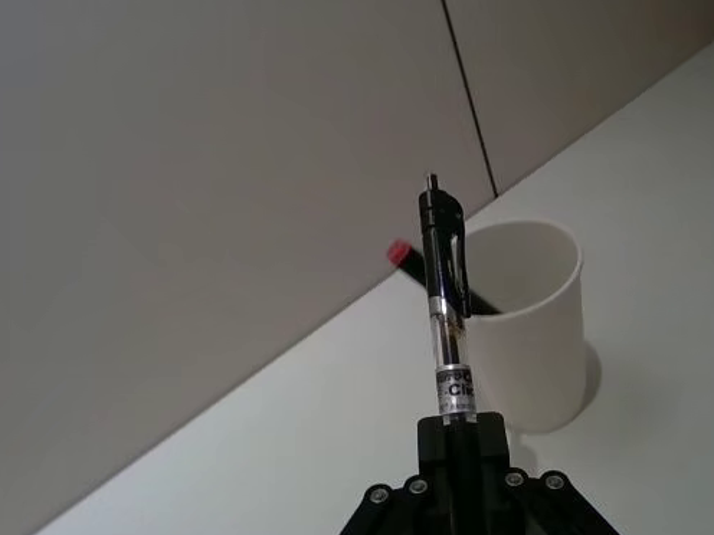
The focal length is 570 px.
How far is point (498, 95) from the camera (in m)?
0.526
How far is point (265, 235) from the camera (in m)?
0.431
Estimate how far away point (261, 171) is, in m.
0.412
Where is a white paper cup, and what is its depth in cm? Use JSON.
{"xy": [526, 350], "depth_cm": 28.6}
